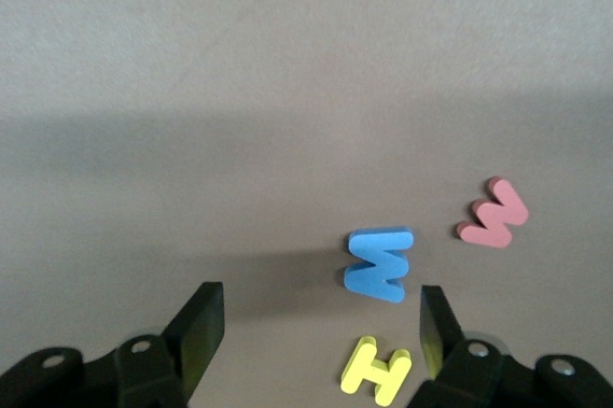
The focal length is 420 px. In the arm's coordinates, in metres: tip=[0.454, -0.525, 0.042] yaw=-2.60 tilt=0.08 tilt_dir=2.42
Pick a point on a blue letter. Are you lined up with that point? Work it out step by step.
Blue letter: pixel (379, 264)
Where the gripper would land: (325, 259)
Error right in the image ≈ 0.027 m
Error up in the image ≈ 0.000 m
Image right, in the arm's axes = (cos(yaw), sin(yaw)) = (cos(-2.60), sin(-2.60)) = (-0.857, -0.516)
Image up, in the arm's axes = (-sin(yaw), cos(yaw)) = (0.516, -0.857)
Move = error right · image right + error up · image up = 0.027 · (-0.857, -0.516) + 0.000 · (0.516, -0.857) = (-0.023, -0.014) m
Goal = tip + move = (0.454, -0.525) + (-0.023, -0.014) = (0.431, -0.539) m
Length of the move = √((-0.023)² + (-0.014)²) = 0.027 m
Lined up (within 0.02 m)? 0.027 ≥ 0.02, so no
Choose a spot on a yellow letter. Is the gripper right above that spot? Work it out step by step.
Yellow letter: pixel (377, 370)
Where the gripper would land: (325, 259)
Error right in the image ≈ 0.026 m
Error up in the image ≈ -0.060 m
Image right, in the arm's axes = (cos(yaw), sin(yaw)) = (cos(-2.60), sin(-2.60)) = (-0.857, -0.516)
Image up, in the arm's axes = (-sin(yaw), cos(yaw)) = (0.516, -0.857)
Move = error right · image right + error up · image up = 0.026 · (-0.857, -0.516) + (-0.060) · (0.516, -0.857) = (-0.053, 0.038) m
Goal = tip + move = (0.454, -0.525) + (-0.053, 0.038) = (0.401, -0.487) m
Length of the move = √((-0.053)² + 0.038²) = 0.065 m
Lined up (within 0.02 m)? 0.065 ≥ 0.02, so no
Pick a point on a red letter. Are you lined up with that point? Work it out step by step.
Red letter: pixel (493, 212)
Where the gripper would land: (325, 259)
Error right in the image ≈ 0.083 m
Error up in the image ≈ 0.026 m
Image right, in the arm's axes = (cos(yaw), sin(yaw)) = (cos(-2.60), sin(-2.60)) = (-0.857, -0.516)
Image up, in the arm's axes = (-sin(yaw), cos(yaw)) = (0.516, -0.857)
Move = error right · image right + error up · image up = 0.083 · (-0.857, -0.516) + 0.026 · (0.516, -0.857) = (-0.058, -0.065) m
Goal = tip + move = (0.454, -0.525) + (-0.058, -0.065) = (0.396, -0.590) m
Length of the move = √((-0.058)² + (-0.065)²) = 0.087 m
Lined up (within 0.02 m)? 0.087 ≥ 0.02, so no
